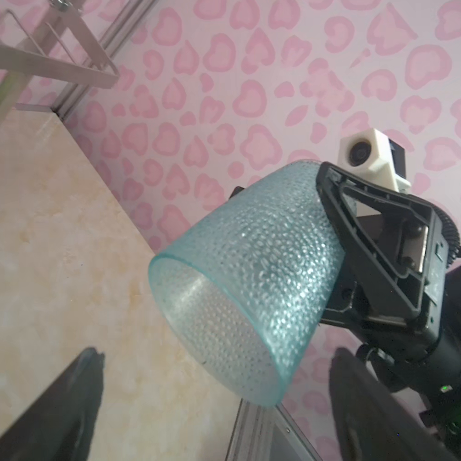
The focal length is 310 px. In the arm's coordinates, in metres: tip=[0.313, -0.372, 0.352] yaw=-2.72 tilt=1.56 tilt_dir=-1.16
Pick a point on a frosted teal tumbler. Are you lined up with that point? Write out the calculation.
Frosted teal tumbler: pixel (241, 280)
Where the gripper would land if lowered straight down: below the picture
Error right in the picture ≈ 0.009 m
Error up in the picture ≈ 0.035 m
Picture right, in the arm's axes = (cos(yaw), sin(yaw)) = (cos(-2.72), sin(-2.72)) = (-0.912, -0.409)
Picture up, in the arm's axes = (-sin(yaw), cos(yaw)) = (0.409, -0.912)
Move = error right × picture right + error up × picture up = 0.009 × (-0.912, -0.409) + 0.035 × (0.409, -0.912) = (0.006, -0.036) m
Goal = tip + move = (0.313, -0.372) + (0.006, -0.036) = (0.319, -0.408) m
Length of the move = √(0.006² + (-0.036)²) = 0.036 m
Lined up (within 0.02 m)? 0.036 ≥ 0.02, so no
